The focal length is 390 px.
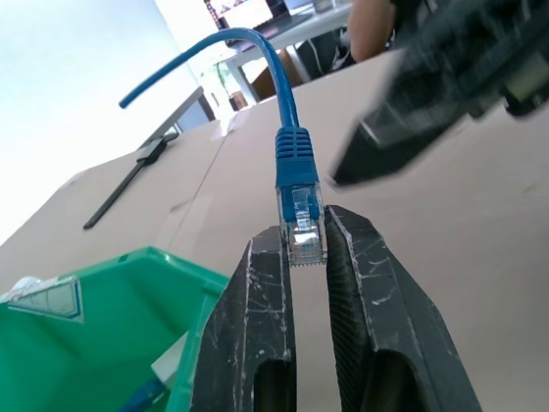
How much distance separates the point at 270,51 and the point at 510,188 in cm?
18.6

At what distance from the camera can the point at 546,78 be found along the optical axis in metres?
0.116

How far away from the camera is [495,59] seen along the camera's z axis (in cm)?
11.4

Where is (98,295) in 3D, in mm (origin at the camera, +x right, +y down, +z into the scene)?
(-114, 58, 247)

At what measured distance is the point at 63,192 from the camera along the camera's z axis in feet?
2.361

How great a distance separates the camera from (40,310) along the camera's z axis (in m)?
0.260

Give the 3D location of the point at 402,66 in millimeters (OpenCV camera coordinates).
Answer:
(40, -44, 123)

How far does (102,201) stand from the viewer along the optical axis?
1.921ft

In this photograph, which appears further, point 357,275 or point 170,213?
point 170,213

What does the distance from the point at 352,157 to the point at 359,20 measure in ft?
2.653

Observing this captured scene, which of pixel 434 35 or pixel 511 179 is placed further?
pixel 511 179

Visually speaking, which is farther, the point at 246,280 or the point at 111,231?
the point at 111,231

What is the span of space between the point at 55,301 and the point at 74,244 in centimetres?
27.1

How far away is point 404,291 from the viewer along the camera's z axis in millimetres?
65

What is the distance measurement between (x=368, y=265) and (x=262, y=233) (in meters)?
0.028

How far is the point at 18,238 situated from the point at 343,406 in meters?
0.707

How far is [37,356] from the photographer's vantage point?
0.857ft

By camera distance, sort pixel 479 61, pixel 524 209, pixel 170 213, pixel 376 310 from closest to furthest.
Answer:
1. pixel 376 310
2. pixel 479 61
3. pixel 524 209
4. pixel 170 213

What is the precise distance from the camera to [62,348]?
27.3 cm

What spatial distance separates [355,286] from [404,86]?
3.23 inches

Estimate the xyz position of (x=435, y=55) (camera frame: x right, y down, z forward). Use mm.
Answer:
(49, -46, 119)

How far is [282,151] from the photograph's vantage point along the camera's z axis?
11.3 cm

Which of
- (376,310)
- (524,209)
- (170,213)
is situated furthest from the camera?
(170,213)
